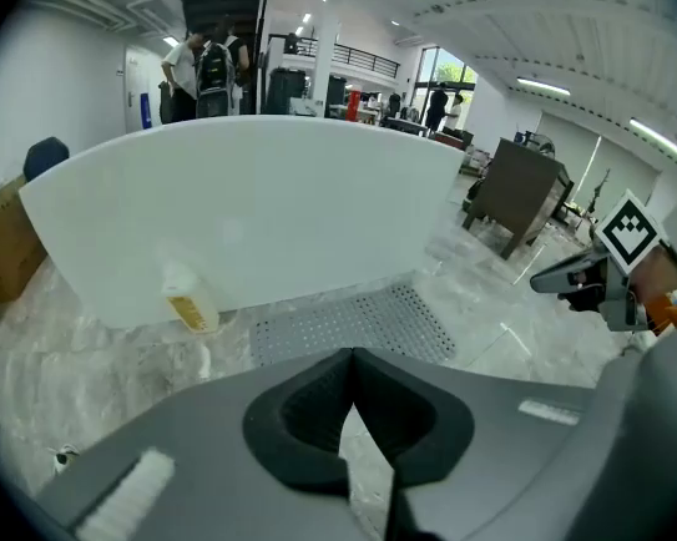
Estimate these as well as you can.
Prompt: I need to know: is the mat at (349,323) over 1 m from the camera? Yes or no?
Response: No.

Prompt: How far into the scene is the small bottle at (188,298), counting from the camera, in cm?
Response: Approx. 43.3 cm.

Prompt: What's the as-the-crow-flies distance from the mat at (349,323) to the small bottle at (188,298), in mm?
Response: Approx. 488 mm.

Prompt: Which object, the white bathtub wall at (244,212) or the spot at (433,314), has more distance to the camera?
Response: The spot at (433,314).

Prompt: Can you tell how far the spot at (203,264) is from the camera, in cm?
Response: Approx. 45.9 cm.

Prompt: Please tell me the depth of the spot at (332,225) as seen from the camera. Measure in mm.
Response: Approx. 529 mm.

